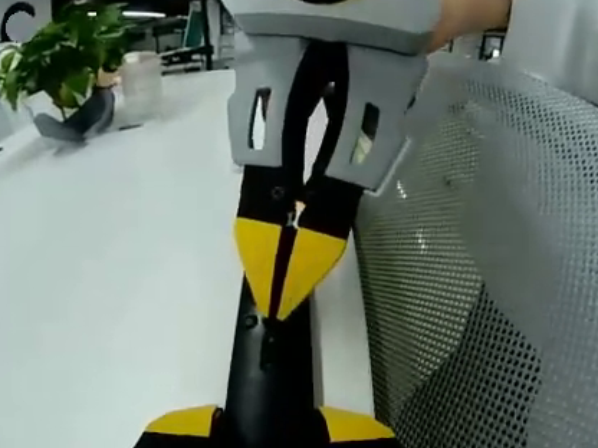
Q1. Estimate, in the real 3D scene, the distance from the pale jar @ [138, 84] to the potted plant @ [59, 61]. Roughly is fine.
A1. 18 centimetres

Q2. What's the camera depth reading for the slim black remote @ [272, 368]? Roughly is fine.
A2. 11 centimetres

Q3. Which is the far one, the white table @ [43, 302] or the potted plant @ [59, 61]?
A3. the potted plant

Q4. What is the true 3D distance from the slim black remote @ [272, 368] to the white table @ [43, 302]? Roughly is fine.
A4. 18 centimetres

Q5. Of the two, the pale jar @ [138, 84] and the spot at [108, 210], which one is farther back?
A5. the pale jar @ [138, 84]

